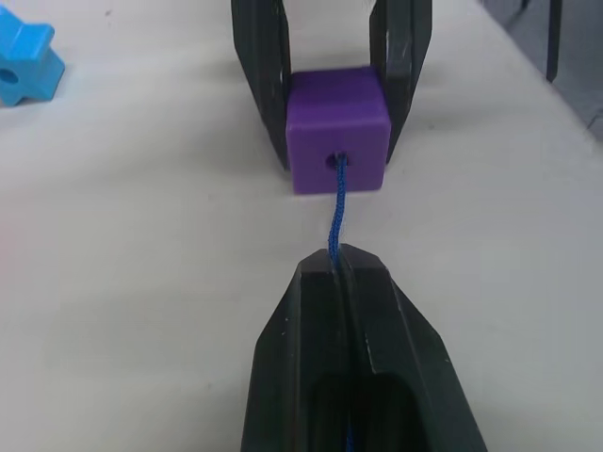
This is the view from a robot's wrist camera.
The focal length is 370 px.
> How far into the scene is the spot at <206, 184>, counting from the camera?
The camera is 13.1 cm from the spot at <206, 184>.
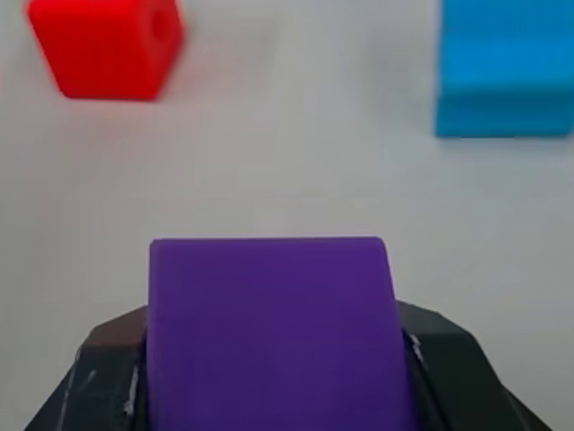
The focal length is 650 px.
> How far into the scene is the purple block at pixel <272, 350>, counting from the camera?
The camera is 7.2 cm from the purple block at pixel <272, 350>.
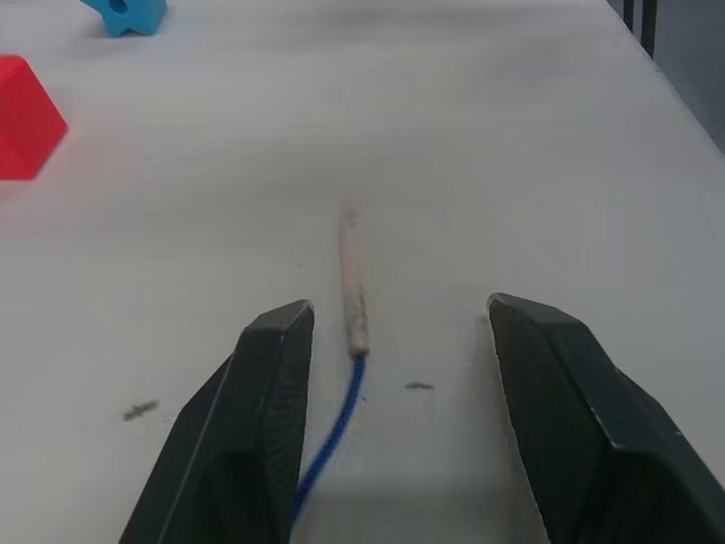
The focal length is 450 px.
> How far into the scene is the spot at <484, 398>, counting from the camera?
The camera is 9.7 cm from the spot at <484, 398>.
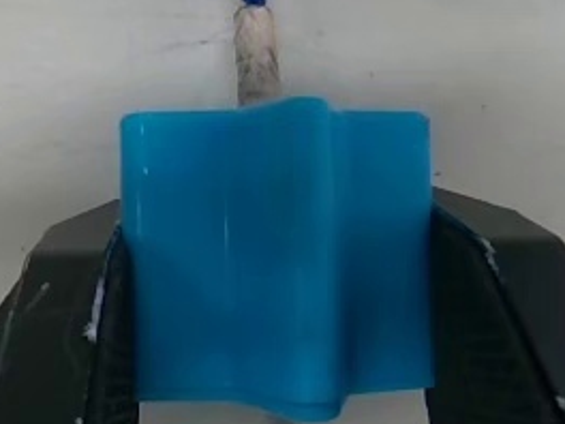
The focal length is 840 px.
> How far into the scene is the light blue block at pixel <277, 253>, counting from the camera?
The camera is 8.1 cm from the light blue block at pixel <277, 253>.
